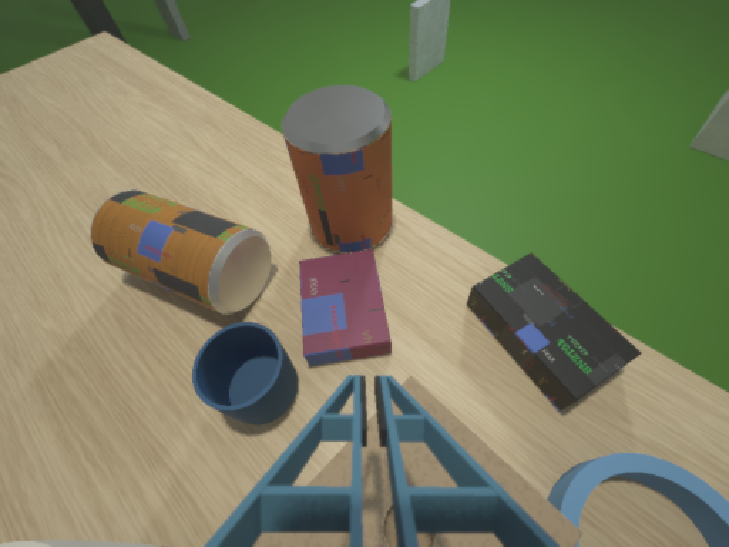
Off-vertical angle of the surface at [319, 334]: 90 degrees
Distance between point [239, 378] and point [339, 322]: 8.1 centimetres
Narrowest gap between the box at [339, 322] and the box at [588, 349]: 6.3 centimetres
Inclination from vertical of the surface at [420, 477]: 90 degrees
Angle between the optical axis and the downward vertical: 34 degrees
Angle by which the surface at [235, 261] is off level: 90 degrees
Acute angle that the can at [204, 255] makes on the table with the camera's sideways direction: 25 degrees
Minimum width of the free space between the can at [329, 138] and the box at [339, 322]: 1.2 centimetres
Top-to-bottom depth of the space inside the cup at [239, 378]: 4.6 centimetres
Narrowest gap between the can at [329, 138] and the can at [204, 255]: 3.9 centimetres
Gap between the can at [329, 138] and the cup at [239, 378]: 9.5 centimetres
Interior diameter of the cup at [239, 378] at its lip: 4.8 centimetres
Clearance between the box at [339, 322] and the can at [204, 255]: 2.3 centimetres
